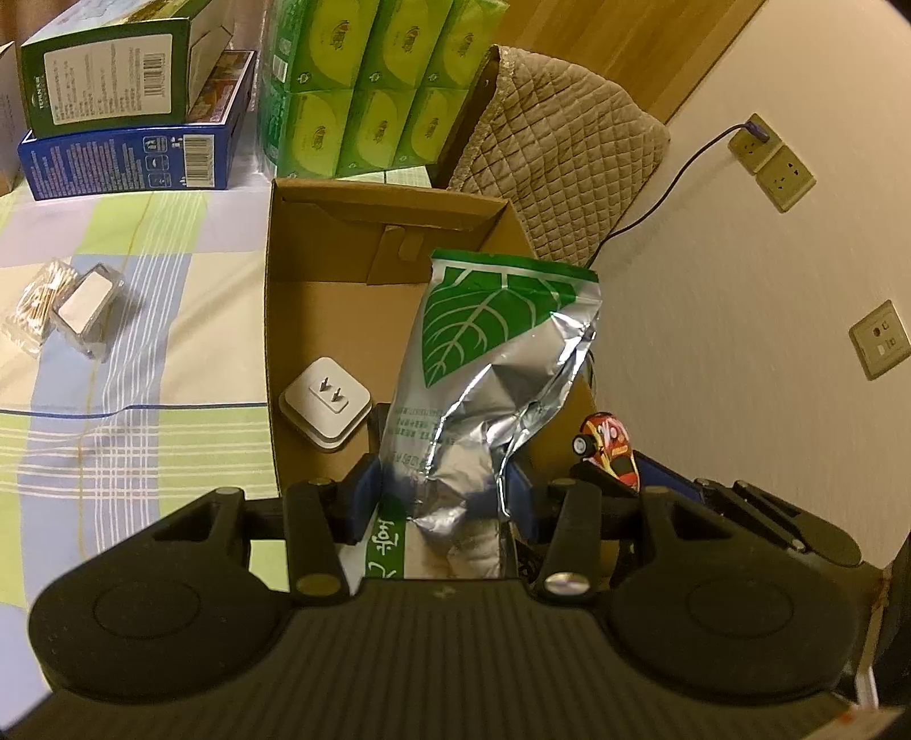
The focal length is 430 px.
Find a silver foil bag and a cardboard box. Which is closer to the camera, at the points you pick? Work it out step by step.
Silver foil bag: at (504, 327), depth ≈ 14.7 cm
Cardboard box: at (191, 155), depth ≈ 36.3 cm
Depths: 14.7 < 36.3
Answer: silver foil bag
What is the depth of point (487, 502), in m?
0.132
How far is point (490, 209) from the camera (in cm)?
36.8
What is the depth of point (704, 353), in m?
0.669
